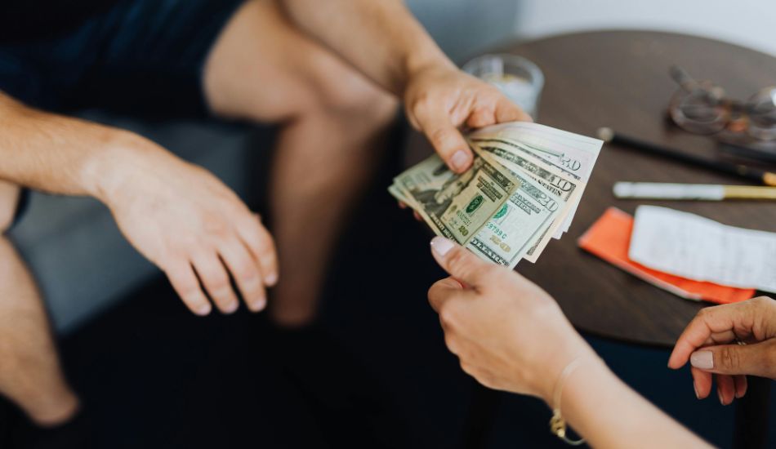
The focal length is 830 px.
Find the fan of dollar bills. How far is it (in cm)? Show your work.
Position in the image: (504, 190)
Endpoints: (417, 211), (592, 167)
Span in pixels = √((592 − 417)² + (211 − 167)²) = 180 px
Real span ≈ 14.2 cm
Distance from the camera = focal length × real span / span in pixels = 830 × 14.2 / 180 = 65.5 cm
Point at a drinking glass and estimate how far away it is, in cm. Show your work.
Position in the image: (510, 78)
Endpoints: (474, 58), (540, 95)
Span in pixels = √((540 − 474)² + (95 − 58)²) = 76 px
Real span ≈ 7.7 cm
Distance from the camera = focal length × real span / span in pixels = 830 × 7.7 / 76 = 84.1 cm
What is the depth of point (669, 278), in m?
0.67
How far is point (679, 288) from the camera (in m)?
0.66
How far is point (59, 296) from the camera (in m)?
0.97
